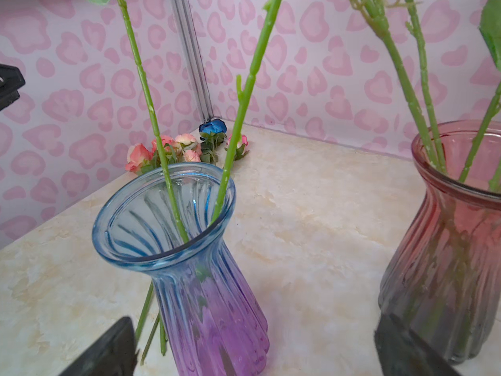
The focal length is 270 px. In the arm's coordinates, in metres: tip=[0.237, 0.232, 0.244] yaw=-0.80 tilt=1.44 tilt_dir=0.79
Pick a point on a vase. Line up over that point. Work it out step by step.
Vase: at (216, 324)
Spot straight below the gripper: below the picture
Error right in the picture ≈ -0.052 m
Error up in the picture ≈ 0.070 m
Picture right, in the arm's axes = (cos(yaw), sin(yaw)) = (cos(-0.80), sin(-0.80)) = (0.697, -0.717)
Picture up, in the arm's axes = (-sin(yaw), cos(yaw)) = (0.717, 0.697)
Move = error right · picture right + error up · picture up = -0.052 · (0.697, -0.717) + 0.070 · (0.717, 0.697) = (0.014, 0.086) m
New position = tip + move = (0.237, 0.232) + (0.014, 0.086) = (0.251, 0.318) m
Length of the move = √(0.014² + 0.086²) = 0.087 m
Lined up before the move (within 0.02 m)? 0.087 ≥ 0.02, so no
